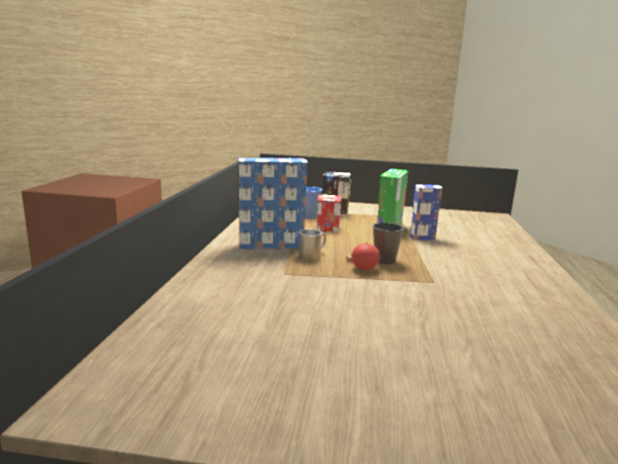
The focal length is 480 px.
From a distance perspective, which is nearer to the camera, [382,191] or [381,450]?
[381,450]

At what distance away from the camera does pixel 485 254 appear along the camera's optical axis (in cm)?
155.3

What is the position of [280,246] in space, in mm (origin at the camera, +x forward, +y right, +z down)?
(1521, -90, 47)

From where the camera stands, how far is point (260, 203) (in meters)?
1.47

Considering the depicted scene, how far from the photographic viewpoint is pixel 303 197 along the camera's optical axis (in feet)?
4.88

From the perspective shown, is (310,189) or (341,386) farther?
(310,189)

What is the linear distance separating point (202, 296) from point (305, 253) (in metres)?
0.37

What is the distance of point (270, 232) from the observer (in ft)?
4.93

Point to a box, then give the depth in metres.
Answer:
(328, 213), 1.701 metres

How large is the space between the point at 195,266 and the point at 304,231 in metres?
0.34

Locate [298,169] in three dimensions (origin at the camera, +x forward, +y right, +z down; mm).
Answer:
(1458, -33, -188)

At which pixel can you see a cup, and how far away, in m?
(387, 240), 1.395 m

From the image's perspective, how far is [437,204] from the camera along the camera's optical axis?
163.3 cm

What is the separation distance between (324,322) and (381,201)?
725 millimetres

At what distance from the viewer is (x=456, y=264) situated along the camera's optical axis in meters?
1.45

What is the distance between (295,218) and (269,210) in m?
0.09

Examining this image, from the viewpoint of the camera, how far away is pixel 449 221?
1933 mm

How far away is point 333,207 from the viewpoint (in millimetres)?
1694
